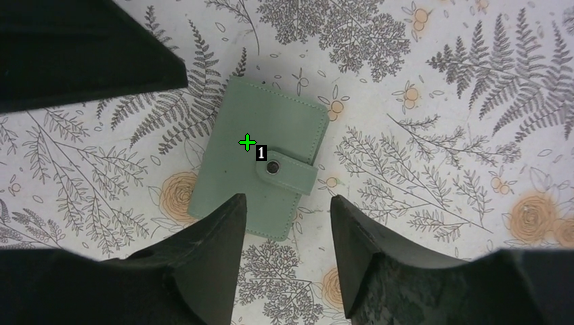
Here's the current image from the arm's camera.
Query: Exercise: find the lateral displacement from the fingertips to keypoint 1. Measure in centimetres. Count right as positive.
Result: -2.9
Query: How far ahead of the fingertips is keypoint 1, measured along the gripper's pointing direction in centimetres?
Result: 6.2
